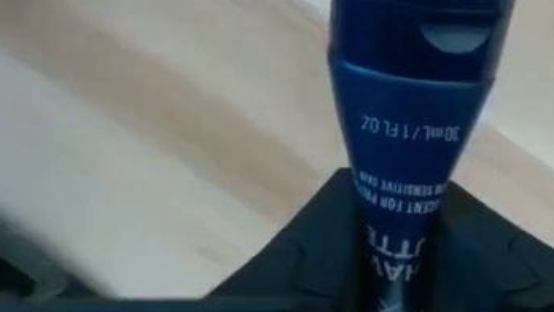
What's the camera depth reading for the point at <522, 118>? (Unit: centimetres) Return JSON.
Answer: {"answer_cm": 15.3}
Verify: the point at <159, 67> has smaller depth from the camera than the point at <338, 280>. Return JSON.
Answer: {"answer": false}
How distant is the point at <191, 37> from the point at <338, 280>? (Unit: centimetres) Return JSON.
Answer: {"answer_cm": 13.1}
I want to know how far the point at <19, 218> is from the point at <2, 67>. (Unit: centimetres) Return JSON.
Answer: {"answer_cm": 6.0}
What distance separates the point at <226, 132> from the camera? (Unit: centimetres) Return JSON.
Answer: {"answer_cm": 18.4}
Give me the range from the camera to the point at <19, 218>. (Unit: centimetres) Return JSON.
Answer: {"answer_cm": 22.1}
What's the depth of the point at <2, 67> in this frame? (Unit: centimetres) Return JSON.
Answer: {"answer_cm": 20.2}
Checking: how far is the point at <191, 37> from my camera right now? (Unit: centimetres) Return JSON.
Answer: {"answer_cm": 17.7}
